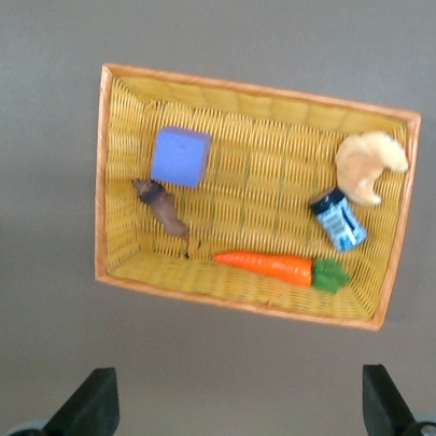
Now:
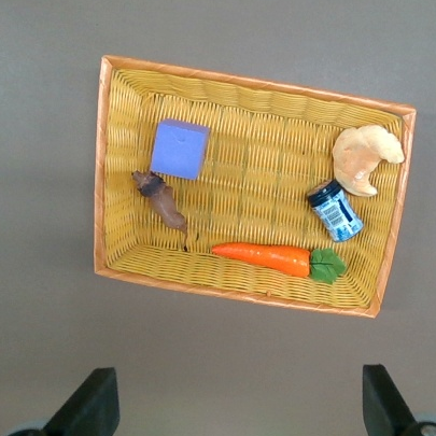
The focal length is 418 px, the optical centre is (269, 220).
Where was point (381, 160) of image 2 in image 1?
[385, 168]
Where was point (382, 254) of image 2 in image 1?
[386, 264]
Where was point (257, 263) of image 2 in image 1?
[259, 271]
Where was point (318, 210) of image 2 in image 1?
[320, 218]
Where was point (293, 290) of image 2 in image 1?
[295, 299]
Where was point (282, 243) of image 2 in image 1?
[284, 252]
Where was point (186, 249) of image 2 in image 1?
[188, 256]
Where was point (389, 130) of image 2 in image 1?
[393, 137]
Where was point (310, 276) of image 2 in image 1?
[312, 285]
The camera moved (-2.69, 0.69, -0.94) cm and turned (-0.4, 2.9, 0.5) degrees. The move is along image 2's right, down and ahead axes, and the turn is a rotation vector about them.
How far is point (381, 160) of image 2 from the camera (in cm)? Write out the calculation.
Match in image 1: (385, 168)
Lens distortion: small
Without the rotation = (385, 168) rotated by (0.4, -2.9, -0.5) degrees = (362, 165)
Disparity in x = 362 - 381 = -19 px
Pixels from centre = 362 - 269 = 93 px
Depth = (focal length · move right - pixels from centre · move ahead) / disparity = (418 · (-2.69) - 93 · (-0.94)) / (-19) = (-1124.42 - (-87.42)) / (-19) = -1037 / (-19) = 54.6 cm
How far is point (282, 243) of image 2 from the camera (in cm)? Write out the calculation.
Match in image 1: (284, 252)
Lens distortion: small
Without the rotation = (284, 252) rotated by (0.4, -2.9, -0.5) degrees = (263, 249)
Disparity in x = 263 - 282 = -19 px
Pixels from centre = 263 - 269 = -6 px
Depth = (focal length · move right - pixels from centre · move ahead) / disparity = (418 · (-2.69) - (-6) · (-0.94)) / (-19) = (-1124.42 - 5.64) / (-19) = -1130.06 / (-19) = 59.5 cm
